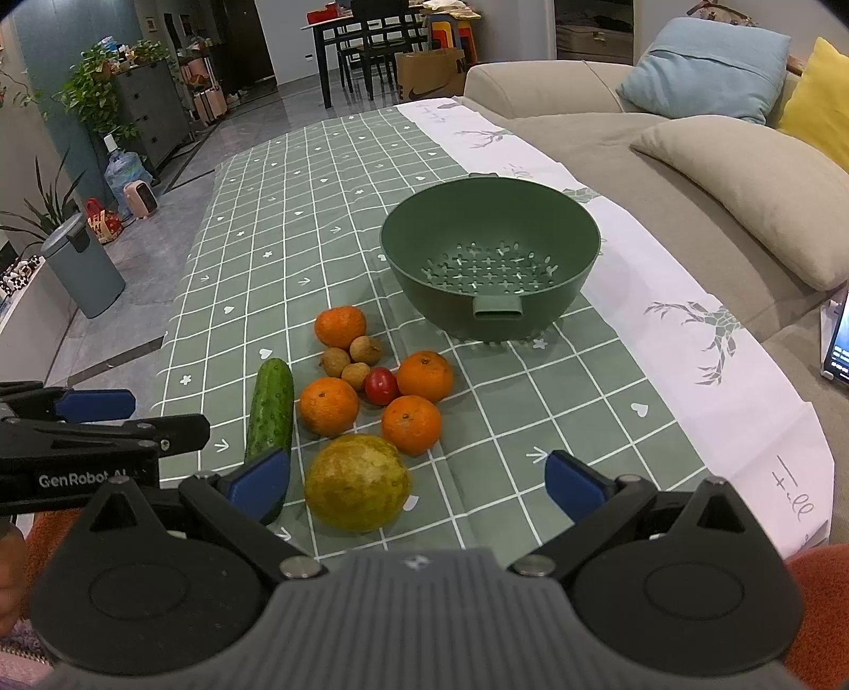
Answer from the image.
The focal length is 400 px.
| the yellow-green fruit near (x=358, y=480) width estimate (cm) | 6 |
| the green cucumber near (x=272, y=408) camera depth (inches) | 12 |
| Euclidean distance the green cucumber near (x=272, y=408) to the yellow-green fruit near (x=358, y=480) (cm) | 11 |
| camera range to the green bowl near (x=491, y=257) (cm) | 43 |
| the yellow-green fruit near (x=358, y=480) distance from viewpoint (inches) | 9 |
